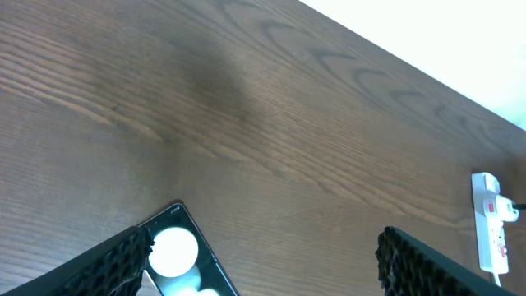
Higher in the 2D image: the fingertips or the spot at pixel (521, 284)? The fingertips are higher in the 2D image.
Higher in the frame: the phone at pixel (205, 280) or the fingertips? In the frame, the fingertips appear higher than the phone at pixel (205, 280).
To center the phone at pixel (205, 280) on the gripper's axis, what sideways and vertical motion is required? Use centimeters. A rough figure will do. Move the gripper 7 cm to the left and 22 cm down.
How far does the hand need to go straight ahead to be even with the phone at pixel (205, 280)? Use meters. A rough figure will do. 0.15 m ahead.
